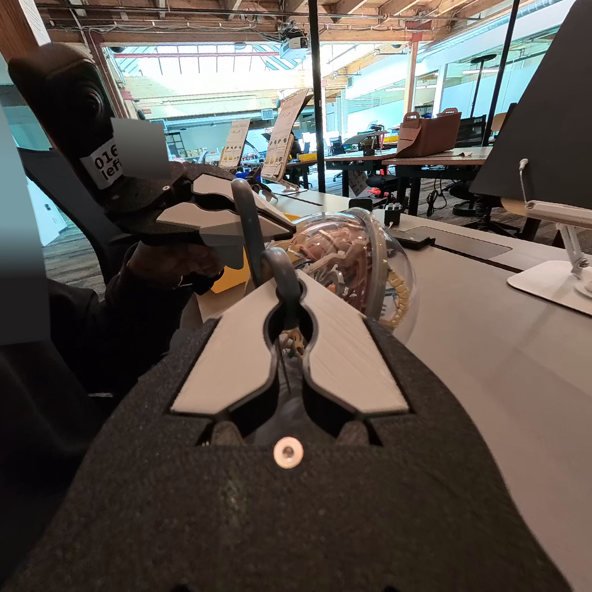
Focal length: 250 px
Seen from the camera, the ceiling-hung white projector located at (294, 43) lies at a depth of 16.4 feet.
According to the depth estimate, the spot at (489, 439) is 0.8 feet from the camera.
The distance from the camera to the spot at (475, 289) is 1.5 feet.
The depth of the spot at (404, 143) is 7.0 feet.
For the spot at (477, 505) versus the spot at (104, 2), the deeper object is the spot at (104, 2).
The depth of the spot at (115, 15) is 13.4 feet.
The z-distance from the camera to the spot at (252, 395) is 0.2 feet.
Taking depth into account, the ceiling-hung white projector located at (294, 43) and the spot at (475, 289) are 22.3 feet apart.
